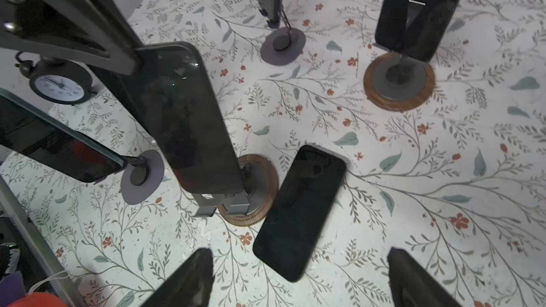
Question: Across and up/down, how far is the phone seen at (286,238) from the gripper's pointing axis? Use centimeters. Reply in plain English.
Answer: The gripper should go 1.6 cm left and 14.7 cm down.

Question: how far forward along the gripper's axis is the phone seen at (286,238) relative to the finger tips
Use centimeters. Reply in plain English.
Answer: About 13.2 cm.

